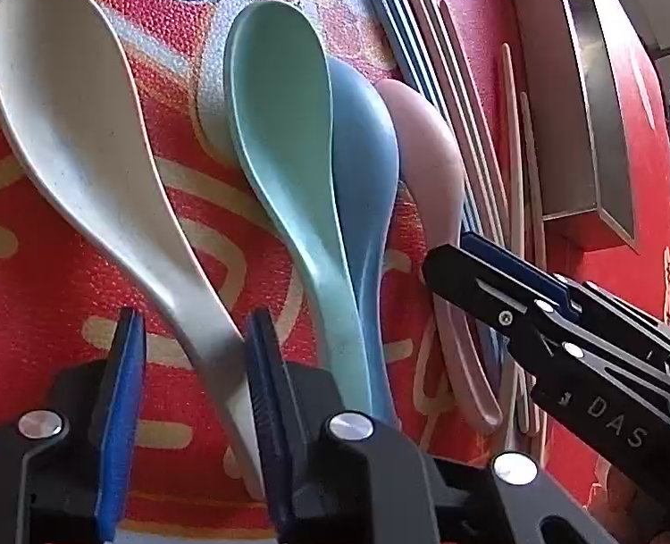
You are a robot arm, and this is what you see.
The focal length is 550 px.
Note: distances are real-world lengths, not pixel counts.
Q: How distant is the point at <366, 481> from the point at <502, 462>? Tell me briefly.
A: Straight line: 0.022 meters.
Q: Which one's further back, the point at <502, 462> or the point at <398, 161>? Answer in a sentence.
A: My answer is the point at <398, 161>.
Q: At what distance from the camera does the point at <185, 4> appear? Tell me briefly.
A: 0.149 meters.
